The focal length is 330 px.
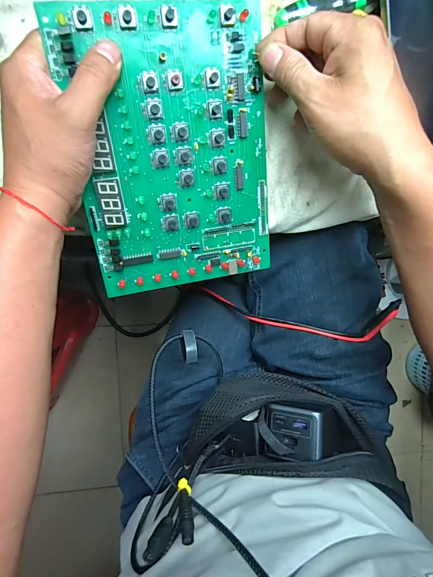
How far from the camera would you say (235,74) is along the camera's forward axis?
0.255m

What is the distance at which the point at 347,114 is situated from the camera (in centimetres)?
21.1

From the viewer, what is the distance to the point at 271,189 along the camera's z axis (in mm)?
305

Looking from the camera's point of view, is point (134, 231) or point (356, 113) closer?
point (356, 113)

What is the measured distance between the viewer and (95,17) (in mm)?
220

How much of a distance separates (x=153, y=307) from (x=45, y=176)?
78.2 centimetres

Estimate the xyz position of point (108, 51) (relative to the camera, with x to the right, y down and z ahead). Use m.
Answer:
(-0.073, -0.161, 0.219)

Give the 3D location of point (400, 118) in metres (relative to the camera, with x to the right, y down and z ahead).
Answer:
(0.118, -0.109, 0.206)

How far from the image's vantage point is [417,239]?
0.240 m

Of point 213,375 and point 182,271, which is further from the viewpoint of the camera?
point 213,375

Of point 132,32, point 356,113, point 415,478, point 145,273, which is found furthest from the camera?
point 415,478

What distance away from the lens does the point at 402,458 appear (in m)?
1.137

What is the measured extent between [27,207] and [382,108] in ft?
0.789

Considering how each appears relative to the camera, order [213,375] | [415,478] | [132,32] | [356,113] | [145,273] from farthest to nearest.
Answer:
1. [415,478]
2. [213,375]
3. [145,273]
4. [132,32]
5. [356,113]

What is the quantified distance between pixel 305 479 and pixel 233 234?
22.3 cm

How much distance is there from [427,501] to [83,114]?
1.432m

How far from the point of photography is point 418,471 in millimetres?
1105

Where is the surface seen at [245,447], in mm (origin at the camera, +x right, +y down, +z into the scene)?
(29, 160, 330)

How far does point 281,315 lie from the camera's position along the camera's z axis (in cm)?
39.7

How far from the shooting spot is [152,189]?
0.904ft

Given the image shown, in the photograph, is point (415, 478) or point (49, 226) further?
point (415, 478)

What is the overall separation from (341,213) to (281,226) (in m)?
0.061
